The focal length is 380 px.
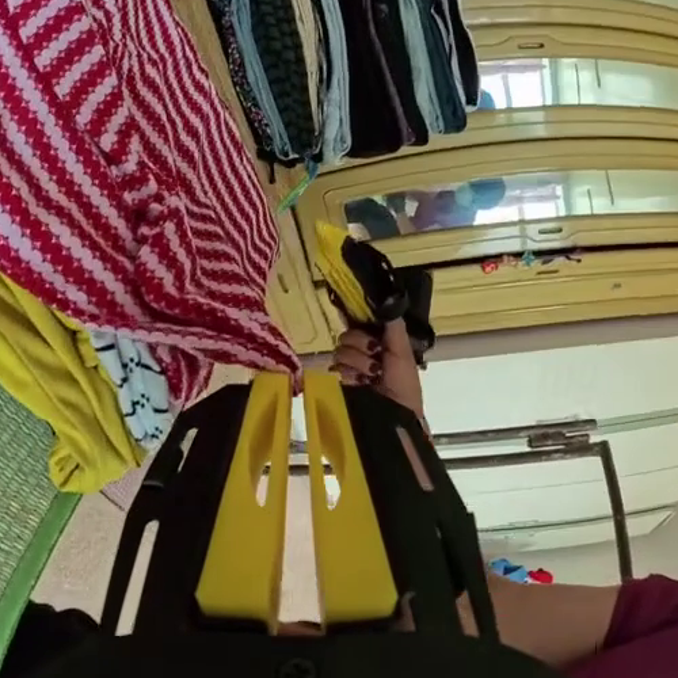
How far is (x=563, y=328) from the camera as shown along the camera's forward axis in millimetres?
1632

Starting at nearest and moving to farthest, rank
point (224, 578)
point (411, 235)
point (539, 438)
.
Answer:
point (224, 578) < point (539, 438) < point (411, 235)

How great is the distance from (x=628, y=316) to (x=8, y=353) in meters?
2.083

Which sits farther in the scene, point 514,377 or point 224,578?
point 514,377

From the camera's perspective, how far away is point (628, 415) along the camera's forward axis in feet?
5.945

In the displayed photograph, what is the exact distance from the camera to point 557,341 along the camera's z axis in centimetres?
160.7

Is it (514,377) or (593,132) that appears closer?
(593,132)

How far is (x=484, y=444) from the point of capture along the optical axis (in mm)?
1119

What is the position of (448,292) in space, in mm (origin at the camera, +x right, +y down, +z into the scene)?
(449, -196, 1550)

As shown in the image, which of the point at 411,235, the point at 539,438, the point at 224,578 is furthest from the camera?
the point at 411,235

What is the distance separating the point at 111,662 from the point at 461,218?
1.521 m

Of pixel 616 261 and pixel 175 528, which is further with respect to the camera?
pixel 616 261

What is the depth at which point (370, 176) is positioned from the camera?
1.339 metres

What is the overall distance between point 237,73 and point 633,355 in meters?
1.945

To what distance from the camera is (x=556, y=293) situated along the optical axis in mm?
1497

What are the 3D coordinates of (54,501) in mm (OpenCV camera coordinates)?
(-191, 106, 197)

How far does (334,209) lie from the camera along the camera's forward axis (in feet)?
4.644

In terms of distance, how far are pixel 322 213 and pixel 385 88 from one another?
0.757 metres

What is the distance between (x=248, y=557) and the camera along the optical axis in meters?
0.064

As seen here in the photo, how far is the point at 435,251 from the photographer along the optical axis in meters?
1.437

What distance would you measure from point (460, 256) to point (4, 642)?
1.559m

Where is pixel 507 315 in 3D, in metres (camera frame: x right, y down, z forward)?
(0.746, -0.117, 1.622)
